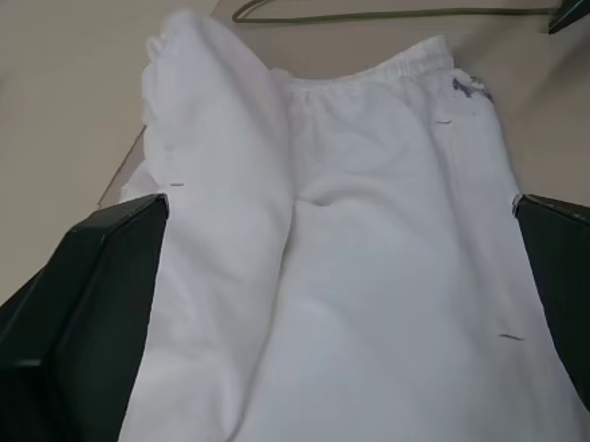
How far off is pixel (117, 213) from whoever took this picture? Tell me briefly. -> Approximately 3.4 inches.
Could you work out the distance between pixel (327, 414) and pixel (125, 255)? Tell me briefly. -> About 6.9 inches apart.
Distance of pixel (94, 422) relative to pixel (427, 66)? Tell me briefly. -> ~12.4 inches
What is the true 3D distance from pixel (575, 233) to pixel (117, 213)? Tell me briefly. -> Roughly 2.9 inches in a straight line.
